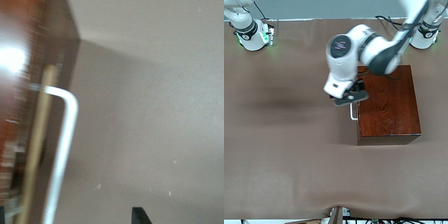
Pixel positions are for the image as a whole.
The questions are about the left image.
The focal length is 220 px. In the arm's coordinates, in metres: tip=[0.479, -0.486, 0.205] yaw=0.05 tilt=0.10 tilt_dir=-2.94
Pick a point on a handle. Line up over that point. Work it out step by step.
Handle: at (61, 162)
Spot straight below the gripper: (88, 159)
Offset right in the image ≈ -0.016 m
Offset up in the image ≈ 0.031 m
Image right, in the arm's axes = (cos(yaw), sin(yaw)) = (cos(0.05), sin(0.05)) = (0.999, 0.050)
Image up, in the arm's axes = (-sin(yaw), cos(yaw)) = (-0.050, 0.999)
Move = offset right × image right + offset up × image up = -0.016 × (0.999, 0.050) + 0.031 × (-0.050, 0.999) = (-0.018, 0.030) m
Goal = tip + move = (0.479, -0.486) + (-0.018, 0.030) = (0.461, -0.456) m
Distance to move = √((-0.018)² + 0.030²) = 0.035 m
Lined up already (within 0.02 m)? 0.035 ≥ 0.02, so no
